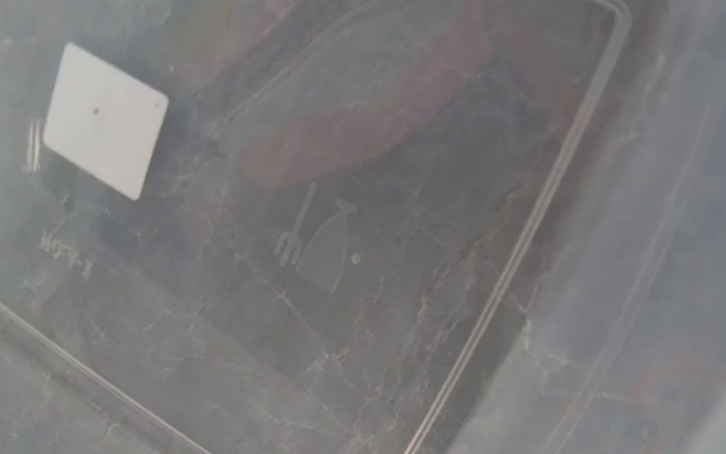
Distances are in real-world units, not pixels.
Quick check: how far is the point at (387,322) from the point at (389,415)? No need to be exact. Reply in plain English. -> ~25 mm
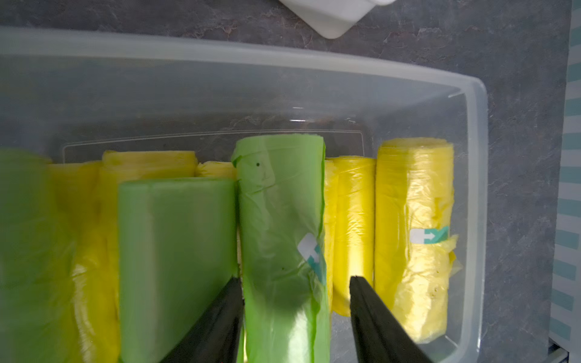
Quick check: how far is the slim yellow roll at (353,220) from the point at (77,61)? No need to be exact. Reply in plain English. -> ~170 mm
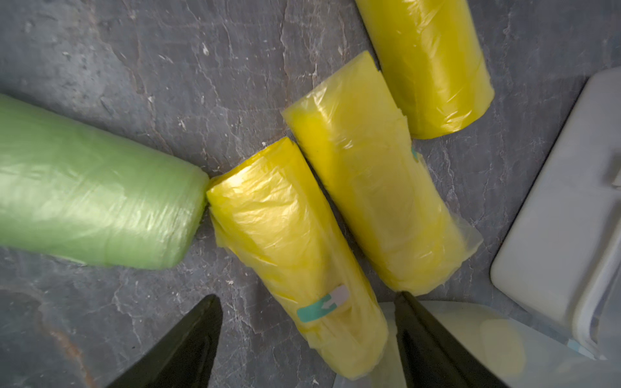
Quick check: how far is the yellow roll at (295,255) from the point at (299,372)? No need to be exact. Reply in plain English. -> ~125 mm
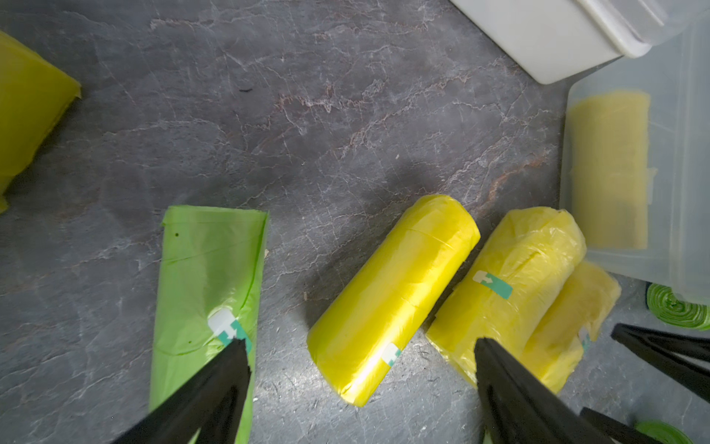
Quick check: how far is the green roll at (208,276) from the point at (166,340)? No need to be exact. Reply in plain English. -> ~33 mm
